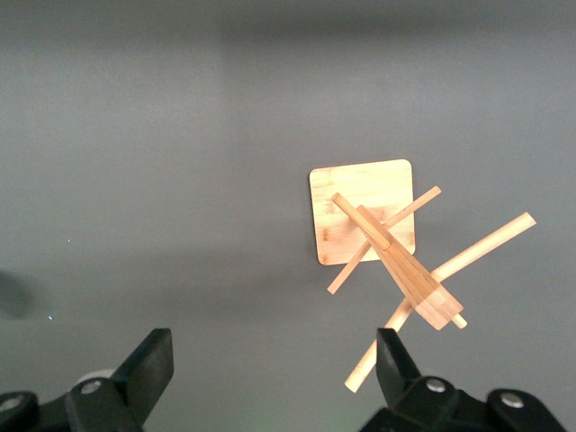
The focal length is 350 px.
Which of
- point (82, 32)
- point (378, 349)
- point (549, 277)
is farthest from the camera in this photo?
point (549, 277)

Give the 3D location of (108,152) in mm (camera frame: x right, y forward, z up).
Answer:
(-298, 565, 106)

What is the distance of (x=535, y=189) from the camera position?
1.840ft

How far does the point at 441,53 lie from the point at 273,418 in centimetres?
69.6

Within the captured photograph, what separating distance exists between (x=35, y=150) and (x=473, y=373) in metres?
0.85

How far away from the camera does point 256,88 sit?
54.1cm

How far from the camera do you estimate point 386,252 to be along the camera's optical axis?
1.118 ft

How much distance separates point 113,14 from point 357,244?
1.711 ft

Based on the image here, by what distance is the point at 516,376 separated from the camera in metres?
0.63

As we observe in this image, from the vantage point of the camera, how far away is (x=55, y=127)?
0.56 metres

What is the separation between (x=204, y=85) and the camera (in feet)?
1.78

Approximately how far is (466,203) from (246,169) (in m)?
0.36

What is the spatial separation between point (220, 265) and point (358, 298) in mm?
245

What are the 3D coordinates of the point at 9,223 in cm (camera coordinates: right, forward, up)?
(-48.3, 59.2, -1.1)

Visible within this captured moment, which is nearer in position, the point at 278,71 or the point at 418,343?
the point at 278,71

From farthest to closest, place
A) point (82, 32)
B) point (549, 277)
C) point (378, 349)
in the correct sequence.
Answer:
point (549, 277), point (82, 32), point (378, 349)

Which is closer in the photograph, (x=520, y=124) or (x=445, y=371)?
(x=520, y=124)

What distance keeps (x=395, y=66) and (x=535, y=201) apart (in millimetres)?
318

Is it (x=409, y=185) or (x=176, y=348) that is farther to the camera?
(x=176, y=348)

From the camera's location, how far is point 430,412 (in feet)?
0.30

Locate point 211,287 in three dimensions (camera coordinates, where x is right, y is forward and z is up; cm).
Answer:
(-13.9, 60.7, -12.2)

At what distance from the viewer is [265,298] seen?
1.995ft

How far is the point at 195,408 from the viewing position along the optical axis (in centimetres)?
65.5
